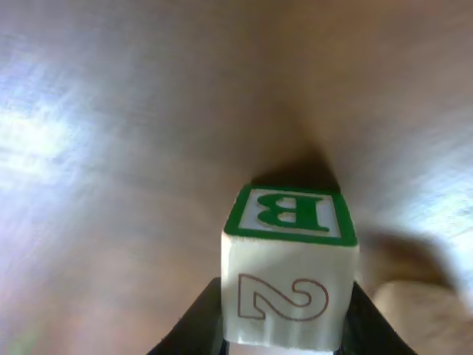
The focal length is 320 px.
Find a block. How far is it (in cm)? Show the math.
Location: (289, 255)
Opposite edges: (222, 261), (352, 274)
Apparent size = √((352 − 222)² + (274 − 261)²) = 131 px
True size ≈ 2.9 cm
Distance = focal length × true size ÷ apparent size = 320 × 2.9 ÷ 131 = 7.1 cm
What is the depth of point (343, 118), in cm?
8.2
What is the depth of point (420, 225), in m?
0.098
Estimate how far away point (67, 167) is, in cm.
10.1
